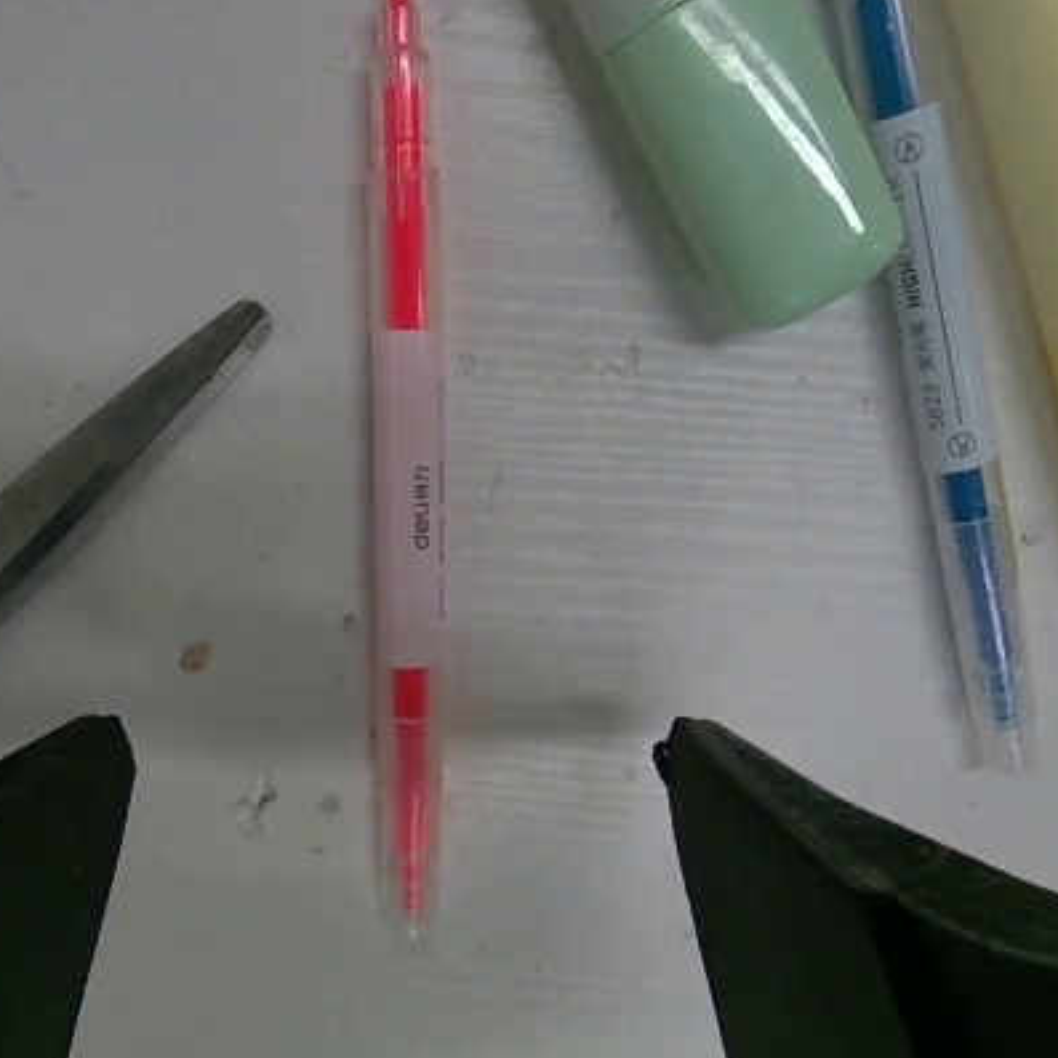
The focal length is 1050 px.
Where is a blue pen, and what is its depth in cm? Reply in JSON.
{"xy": [928, 275], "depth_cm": 13.8}
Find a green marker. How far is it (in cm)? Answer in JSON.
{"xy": [715, 65], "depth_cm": 12.2}
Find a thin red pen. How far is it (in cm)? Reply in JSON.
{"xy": [403, 171], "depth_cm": 13.6}
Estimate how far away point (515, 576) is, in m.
0.16
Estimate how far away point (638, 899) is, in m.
0.18
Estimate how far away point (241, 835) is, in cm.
17.2
